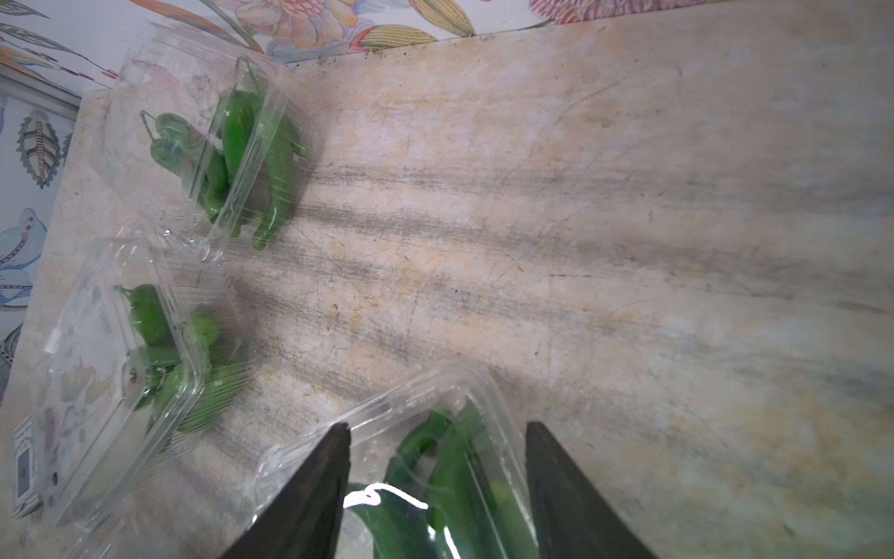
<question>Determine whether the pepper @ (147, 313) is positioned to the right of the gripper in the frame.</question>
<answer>no</answer>
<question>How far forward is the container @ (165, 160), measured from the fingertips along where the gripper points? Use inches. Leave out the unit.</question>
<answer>7.6</answer>
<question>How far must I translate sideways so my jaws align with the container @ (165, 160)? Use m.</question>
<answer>left: 0.218</answer>
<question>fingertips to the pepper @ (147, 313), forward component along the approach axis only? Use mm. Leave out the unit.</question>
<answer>117</answer>
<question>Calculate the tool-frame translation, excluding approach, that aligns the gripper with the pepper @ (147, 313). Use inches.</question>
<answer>left: 8.0, then down: 1.4</answer>
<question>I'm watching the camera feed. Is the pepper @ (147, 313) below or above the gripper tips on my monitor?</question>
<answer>above</answer>
